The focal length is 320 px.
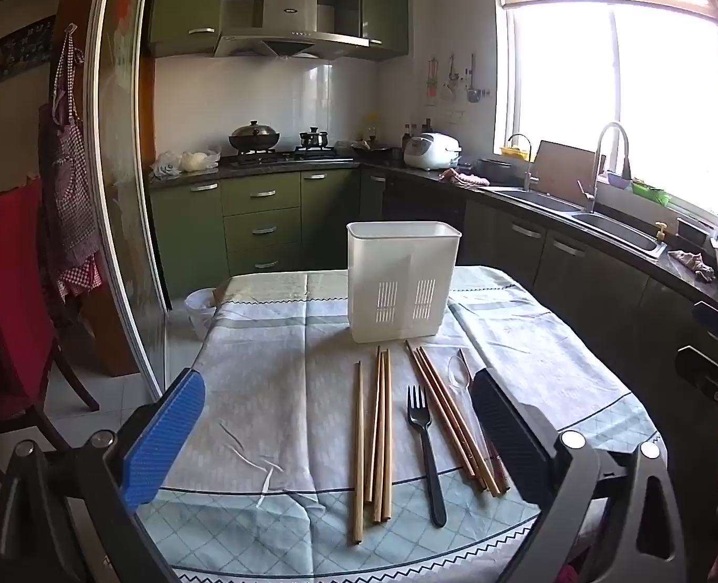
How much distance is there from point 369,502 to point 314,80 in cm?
248.3

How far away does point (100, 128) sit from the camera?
0.610 metres

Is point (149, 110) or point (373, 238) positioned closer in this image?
point (373, 238)

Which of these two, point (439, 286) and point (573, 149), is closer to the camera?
point (439, 286)

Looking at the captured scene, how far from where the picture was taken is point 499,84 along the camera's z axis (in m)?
1.443

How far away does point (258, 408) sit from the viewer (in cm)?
32.8

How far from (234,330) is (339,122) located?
2.231m

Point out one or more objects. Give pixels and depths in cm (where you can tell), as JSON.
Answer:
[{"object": "white plastic utensil holder", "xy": [401, 283], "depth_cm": 40.8}, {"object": "sliding glass door", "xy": [126, 175]}, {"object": "red chair", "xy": [11, 306]}, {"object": "clear plastic spoon", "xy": [460, 374]}, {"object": "blue-grey patterned cloth", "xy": [262, 358], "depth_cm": 40.5}, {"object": "black plastic fork", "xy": [424, 450], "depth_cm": 29.0}]

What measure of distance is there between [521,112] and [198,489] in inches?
81.39

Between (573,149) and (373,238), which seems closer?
(373,238)

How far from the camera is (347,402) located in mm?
349

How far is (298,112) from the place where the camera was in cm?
204.6

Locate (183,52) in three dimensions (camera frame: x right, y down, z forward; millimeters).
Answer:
(-1090, -1532, 1396)

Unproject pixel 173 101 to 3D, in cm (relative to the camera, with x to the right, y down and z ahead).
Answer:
(-120.0, -125.5, 158.5)

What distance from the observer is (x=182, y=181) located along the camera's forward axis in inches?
56.17

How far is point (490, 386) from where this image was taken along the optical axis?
0.093m

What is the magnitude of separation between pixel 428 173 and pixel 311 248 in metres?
0.868

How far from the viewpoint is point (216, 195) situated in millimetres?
1557
